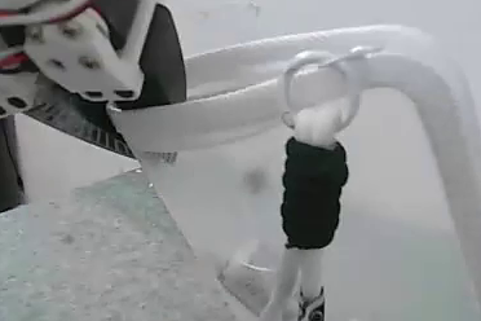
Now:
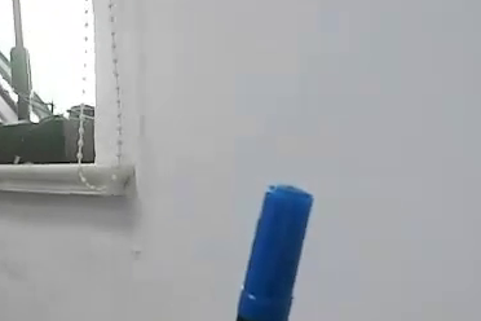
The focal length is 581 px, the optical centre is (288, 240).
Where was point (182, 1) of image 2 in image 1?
out of view
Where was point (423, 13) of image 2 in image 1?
out of view
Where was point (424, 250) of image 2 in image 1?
out of view
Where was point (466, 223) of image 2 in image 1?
out of view
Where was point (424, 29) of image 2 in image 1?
out of view
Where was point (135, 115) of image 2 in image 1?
out of view
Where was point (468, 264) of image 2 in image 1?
out of view
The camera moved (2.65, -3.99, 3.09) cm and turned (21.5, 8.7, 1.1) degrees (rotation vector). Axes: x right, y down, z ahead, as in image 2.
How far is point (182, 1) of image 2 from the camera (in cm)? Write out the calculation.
In image 1: out of view, so can't triangulate
Depth ≈ 54.5 cm
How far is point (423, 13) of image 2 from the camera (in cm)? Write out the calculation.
In image 1: out of view, so can't triangulate
Depth ≈ 42.0 cm
